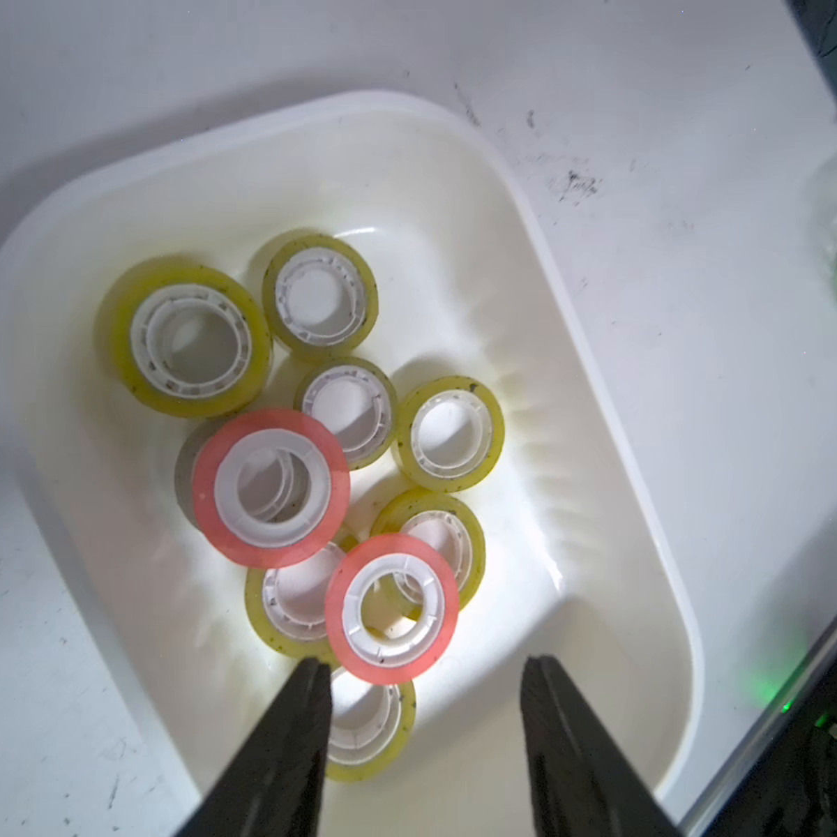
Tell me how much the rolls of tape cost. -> I can't tell their price from the photo.
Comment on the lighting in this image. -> Bright in the middle, dimmer towards the edges, with soft shadows.
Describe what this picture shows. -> A robot gripper is positioned over a white plastic tray holding several rolls of yellowish and red tape on a scuffed white surface.
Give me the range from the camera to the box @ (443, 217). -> 19 centimetres
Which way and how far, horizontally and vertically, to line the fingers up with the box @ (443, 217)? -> 1 centimetre right / 7 centimetres up
